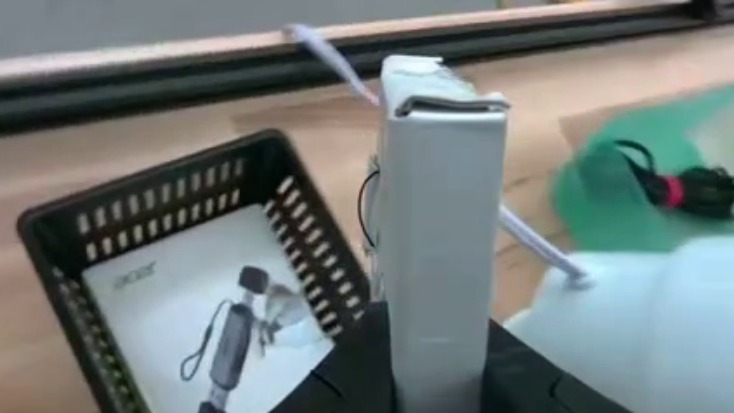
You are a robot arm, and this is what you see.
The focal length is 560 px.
<question>Does the white packet at (443, 207) appear closer to the camera than the black basket at (87, 242) in this picture?</question>
<answer>Yes.</answer>
<question>Looking at this photo, what's the depth of the spot at pixel (30, 408)? Tell me briefly.</question>
<answer>Estimated at 225 mm.</answer>
<question>Does the spot at pixel (91, 195) appear deeper in the image than the spot at pixel (11, 72)?</question>
<answer>No.</answer>
